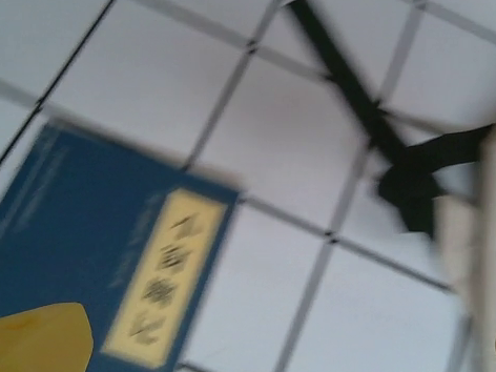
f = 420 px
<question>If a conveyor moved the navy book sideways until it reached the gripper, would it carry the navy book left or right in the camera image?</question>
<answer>right</answer>
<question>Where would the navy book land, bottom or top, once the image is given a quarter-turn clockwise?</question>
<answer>top</answer>
